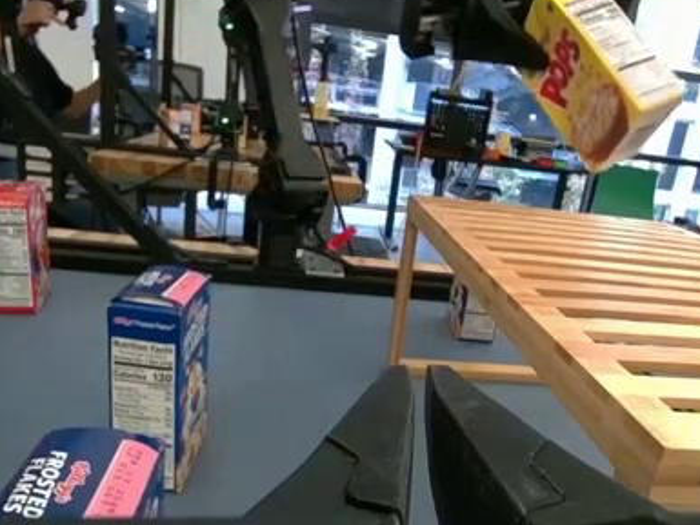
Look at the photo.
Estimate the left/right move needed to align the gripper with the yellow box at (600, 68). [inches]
Right 5.6 in.
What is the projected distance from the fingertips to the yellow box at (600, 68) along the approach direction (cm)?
32.2 cm.
